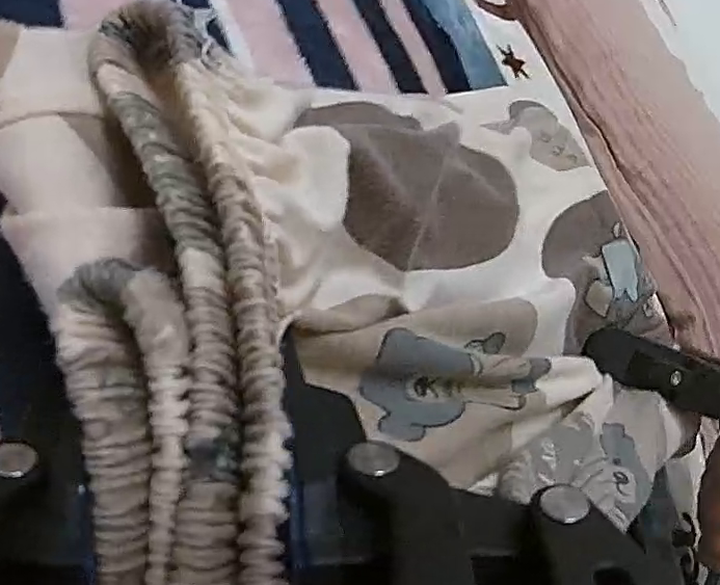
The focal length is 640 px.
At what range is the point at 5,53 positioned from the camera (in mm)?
109

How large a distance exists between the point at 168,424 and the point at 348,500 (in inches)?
1.09

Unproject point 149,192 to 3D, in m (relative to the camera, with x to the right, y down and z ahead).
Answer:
(-0.040, -0.019, 0.116)

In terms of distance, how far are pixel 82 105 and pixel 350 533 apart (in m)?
0.093

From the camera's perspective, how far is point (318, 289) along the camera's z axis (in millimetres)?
144

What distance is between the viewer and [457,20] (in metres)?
0.421

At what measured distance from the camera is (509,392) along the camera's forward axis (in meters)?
0.175

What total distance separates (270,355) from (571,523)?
51mm

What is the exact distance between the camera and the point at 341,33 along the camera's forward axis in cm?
28.6

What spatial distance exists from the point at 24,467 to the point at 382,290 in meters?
0.100

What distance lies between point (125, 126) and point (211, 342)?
4.6 centimetres

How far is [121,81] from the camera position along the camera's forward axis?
11.3 centimetres

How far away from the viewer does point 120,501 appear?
8.3 cm

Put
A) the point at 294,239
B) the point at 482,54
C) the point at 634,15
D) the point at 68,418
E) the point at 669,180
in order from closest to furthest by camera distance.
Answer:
the point at 68,418 → the point at 294,239 → the point at 482,54 → the point at 669,180 → the point at 634,15

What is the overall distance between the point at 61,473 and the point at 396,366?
9.1cm

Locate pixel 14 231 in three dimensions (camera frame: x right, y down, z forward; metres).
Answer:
(-0.061, -0.010, 0.101)

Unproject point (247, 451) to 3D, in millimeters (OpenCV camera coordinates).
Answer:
(-15, 23, 88)

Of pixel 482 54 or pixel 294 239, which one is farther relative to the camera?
pixel 482 54

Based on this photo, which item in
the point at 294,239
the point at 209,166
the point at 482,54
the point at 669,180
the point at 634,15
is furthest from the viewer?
the point at 634,15

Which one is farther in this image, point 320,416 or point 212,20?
point 212,20

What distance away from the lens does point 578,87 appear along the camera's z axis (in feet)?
1.634

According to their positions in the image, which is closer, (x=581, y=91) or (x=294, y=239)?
(x=294, y=239)

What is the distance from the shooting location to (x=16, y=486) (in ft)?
0.229
